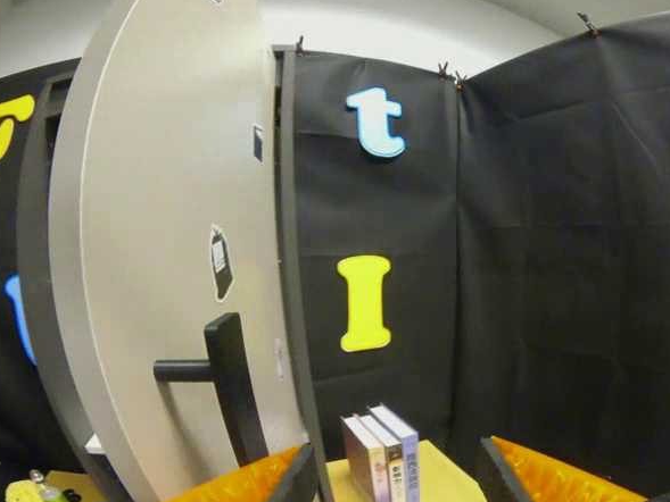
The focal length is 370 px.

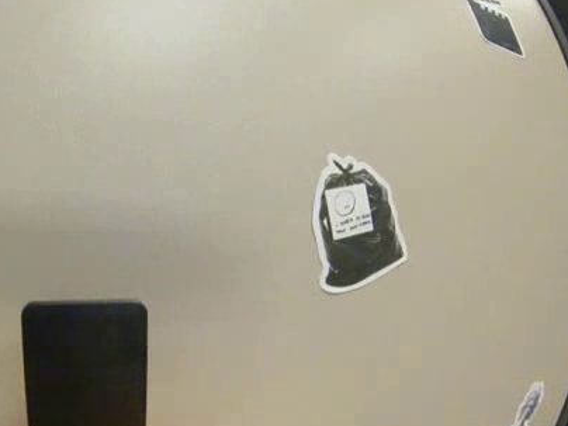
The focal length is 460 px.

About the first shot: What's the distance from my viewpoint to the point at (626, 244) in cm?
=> The point at (626, 244) has a depth from the camera of 69.7 centimetres.
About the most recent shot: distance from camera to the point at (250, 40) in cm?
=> Measured from the camera, the point at (250, 40) is 15.6 centimetres away.
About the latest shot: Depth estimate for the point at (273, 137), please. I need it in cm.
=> The depth of the point at (273, 137) is 15.5 centimetres.
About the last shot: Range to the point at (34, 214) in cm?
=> The camera sees the point at (34, 214) at a depth of 11.9 centimetres.
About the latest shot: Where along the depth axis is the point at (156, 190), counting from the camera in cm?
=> The camera is separated from the point at (156, 190) by 13.7 centimetres.
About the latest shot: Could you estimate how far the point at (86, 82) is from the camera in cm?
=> The camera sees the point at (86, 82) at a depth of 13.1 centimetres.
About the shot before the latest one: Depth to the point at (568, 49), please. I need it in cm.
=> The point at (568, 49) lies at roughly 79.4 centimetres from the camera.
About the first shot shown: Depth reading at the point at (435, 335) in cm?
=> Looking through the camera, the point at (435, 335) is about 130.5 centimetres away.
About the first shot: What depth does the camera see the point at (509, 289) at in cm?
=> The camera sees the point at (509, 289) at a depth of 110.9 centimetres.
